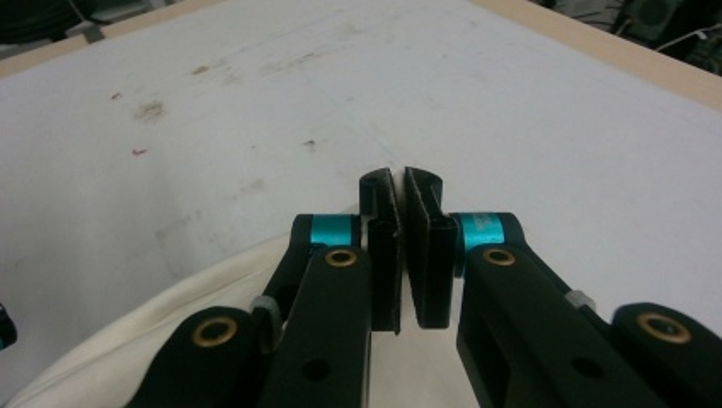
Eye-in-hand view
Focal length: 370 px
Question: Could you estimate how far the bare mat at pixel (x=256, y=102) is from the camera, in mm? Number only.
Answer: 316

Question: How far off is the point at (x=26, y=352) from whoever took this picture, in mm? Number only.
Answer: 191

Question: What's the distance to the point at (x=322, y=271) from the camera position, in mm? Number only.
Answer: 69

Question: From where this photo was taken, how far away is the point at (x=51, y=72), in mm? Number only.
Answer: 387

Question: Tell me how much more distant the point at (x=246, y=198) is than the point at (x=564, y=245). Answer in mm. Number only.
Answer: 44

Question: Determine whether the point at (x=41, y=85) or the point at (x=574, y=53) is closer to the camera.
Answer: point at (x=574, y=53)

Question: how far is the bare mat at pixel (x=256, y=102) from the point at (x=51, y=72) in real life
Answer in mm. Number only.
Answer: 251

